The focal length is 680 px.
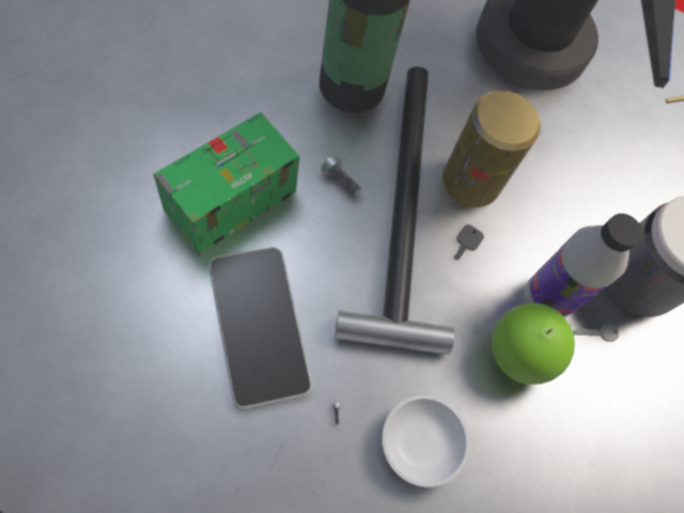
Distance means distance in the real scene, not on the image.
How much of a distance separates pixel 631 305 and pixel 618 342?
40mm

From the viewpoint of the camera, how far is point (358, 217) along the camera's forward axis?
0.699 meters

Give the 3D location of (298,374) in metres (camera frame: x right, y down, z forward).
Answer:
(-0.039, 0.108, 0.619)

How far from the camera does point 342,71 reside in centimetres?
69.2

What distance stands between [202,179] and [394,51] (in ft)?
0.778

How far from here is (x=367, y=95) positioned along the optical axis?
72.4cm

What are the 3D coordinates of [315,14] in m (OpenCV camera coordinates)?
(-0.031, -0.285, 0.800)

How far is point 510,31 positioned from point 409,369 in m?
0.414

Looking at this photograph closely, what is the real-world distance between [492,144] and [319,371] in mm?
262

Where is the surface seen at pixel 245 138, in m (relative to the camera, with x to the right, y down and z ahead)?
(-0.091, -0.111, 0.638)

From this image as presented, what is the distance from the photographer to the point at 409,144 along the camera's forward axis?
2.335 ft

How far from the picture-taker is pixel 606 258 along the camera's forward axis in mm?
559

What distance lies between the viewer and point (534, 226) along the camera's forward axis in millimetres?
719

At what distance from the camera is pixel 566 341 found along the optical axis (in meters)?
0.599

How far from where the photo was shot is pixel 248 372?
0.614 m

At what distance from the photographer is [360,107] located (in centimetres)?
74.2
